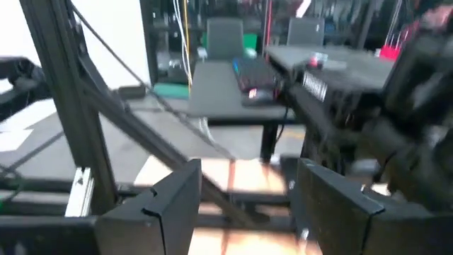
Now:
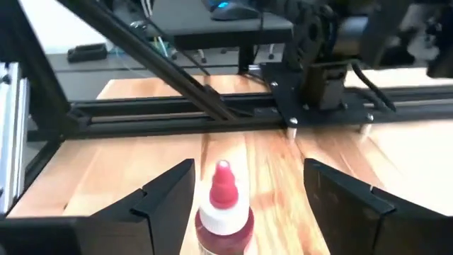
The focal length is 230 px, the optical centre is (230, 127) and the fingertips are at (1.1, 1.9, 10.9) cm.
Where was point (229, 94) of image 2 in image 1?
[248, 192]
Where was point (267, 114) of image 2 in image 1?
[281, 221]
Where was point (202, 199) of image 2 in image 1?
out of view
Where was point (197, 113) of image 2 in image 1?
[217, 213]
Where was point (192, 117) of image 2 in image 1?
[213, 216]
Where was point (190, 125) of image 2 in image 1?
[211, 224]
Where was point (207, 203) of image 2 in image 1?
out of view
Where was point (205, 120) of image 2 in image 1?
[225, 221]
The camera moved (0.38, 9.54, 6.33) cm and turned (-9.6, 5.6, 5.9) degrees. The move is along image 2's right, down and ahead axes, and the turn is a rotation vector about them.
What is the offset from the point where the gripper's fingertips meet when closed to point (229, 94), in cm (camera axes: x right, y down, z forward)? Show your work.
Same point in image 1: (248, 192)
Lens distortion: small
With the camera's turn undone = (248, 192) rotated by (9.6, -5.6, -5.9) degrees = (230, 151)
Disparity in y = 151 - 94 = 57 px
Pixels from centre = 151 - 127 = 24 px
Depth = (focal length * move down - pixels from centre * move ahead) / disparity = (230 * 9.54 - 24 * 6.33) / 57 = (2194.2 - 151.92) / 57 = 2042.28 / 57 = 35.8 cm
Right of the camera = (x - centre x) * depth / focal length = (229 - 230) * 35.8 / 230 = -0.2 cm
Down from the camera = (y - centre y) * depth / focal length = (94 - 127) * 35.8 / 230 = -5.1 cm
From the fingertips = (right, down, depth) - fingertips = (-0.2, -5.1, 35.8) - (1.1, 1.9, 10.9) = (-1.3, -7.0, 24.9) cm
Between the fingers? no
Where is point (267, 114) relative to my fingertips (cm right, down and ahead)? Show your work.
Same point in image 1: (281, 221)
Lens distortion: small
With the camera's turn undone = (281, 221) rotated by (9.6, -5.6, -5.9) degrees = (263, 173)
Disparity in y = 173 - 114 = 59 px
Pixels from centre = 173 - 127 = 46 px
Depth = (focal length * move down - pixels from centre * move ahead) / disparity = (230 * 9.54 - 46 * 6.33) / 59 = (2194.2 - 291.18) / 59 = 1903.02 / 59 = 32.3 cm
Right of the camera = (x - centre x) * depth / focal length = (267 - 230) * 32.3 / 230 = 5.2 cm
Down from the camera = (y - centre y) * depth / focal length = (114 - 127) * 32.3 / 230 = -1.8 cm
From the fingertips = (right, down, depth) - fingertips = (5.2, -1.8, 32.3) - (1.1, 1.9, 10.9) = (4.1, -3.7, 21.4) cm
Between the fingers? no
